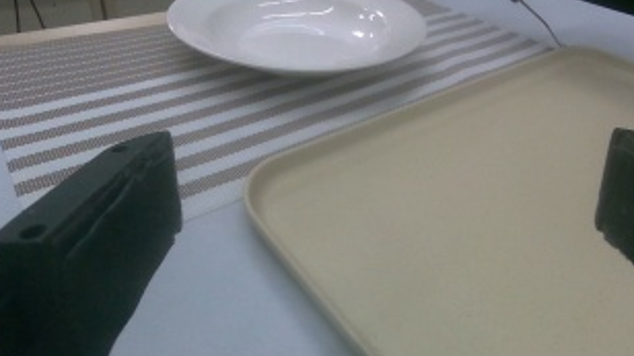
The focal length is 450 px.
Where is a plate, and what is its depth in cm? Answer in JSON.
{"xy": [297, 21], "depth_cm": 43.3}
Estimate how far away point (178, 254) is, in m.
0.202
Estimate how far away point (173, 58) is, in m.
0.365
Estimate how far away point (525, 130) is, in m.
0.312
